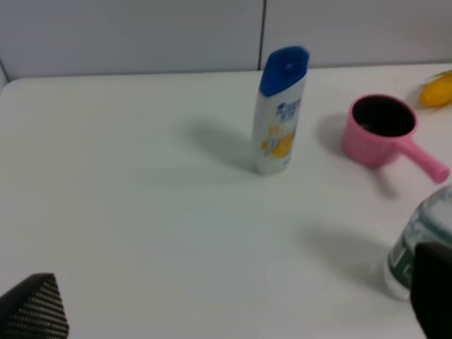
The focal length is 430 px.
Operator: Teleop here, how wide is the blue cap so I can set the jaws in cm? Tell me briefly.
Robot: Looks like 5.4cm.
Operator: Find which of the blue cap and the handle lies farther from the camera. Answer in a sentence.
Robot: The handle is deeper.
